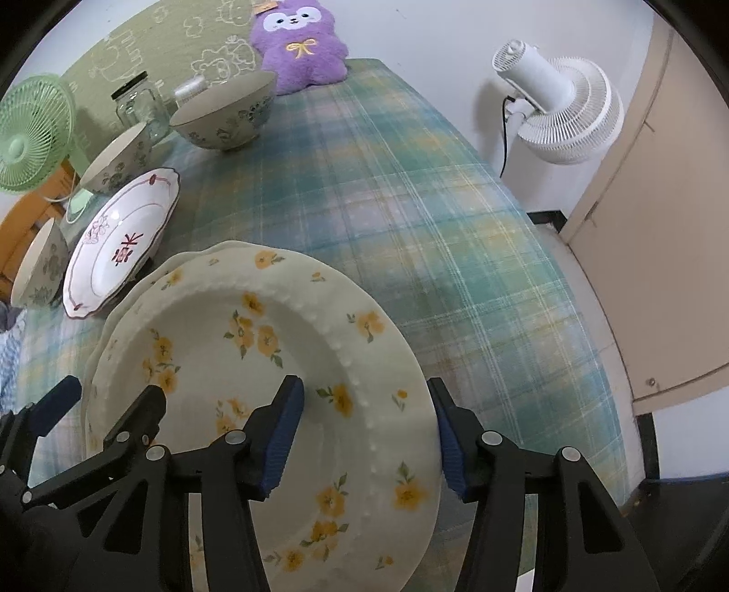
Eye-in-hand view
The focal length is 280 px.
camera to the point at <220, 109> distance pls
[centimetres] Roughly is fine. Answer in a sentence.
The point at <220, 109> sits 18 centimetres from the camera.
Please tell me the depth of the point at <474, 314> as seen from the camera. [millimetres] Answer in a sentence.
The point at <474, 314> has a depth from the camera of 156 millimetres.
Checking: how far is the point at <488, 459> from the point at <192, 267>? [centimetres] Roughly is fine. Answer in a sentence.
In the real scene, the point at <488, 459> and the point at <192, 267> are separated by 16 centimetres, point to point.
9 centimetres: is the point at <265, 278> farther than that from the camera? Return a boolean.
True
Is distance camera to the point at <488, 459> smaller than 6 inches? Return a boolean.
True
